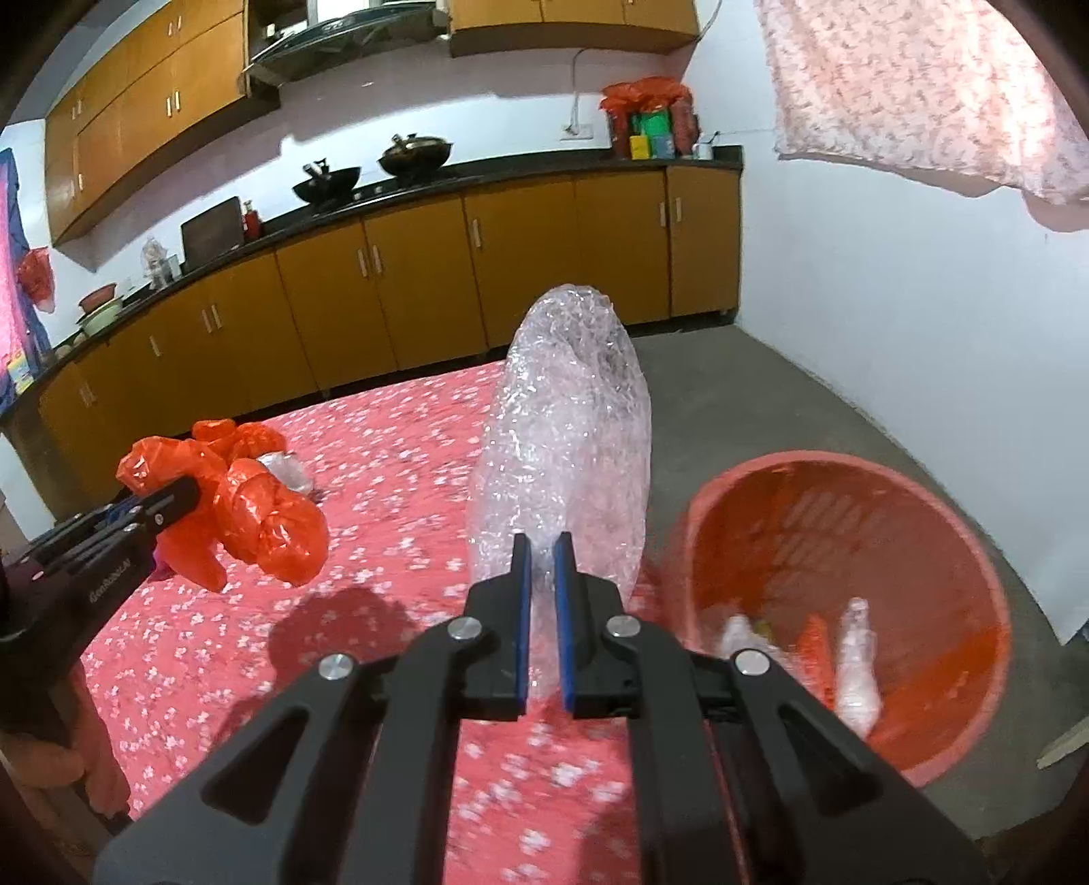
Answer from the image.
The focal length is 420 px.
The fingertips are ten centimetres off the table.
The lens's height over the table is twenty-one centimetres.
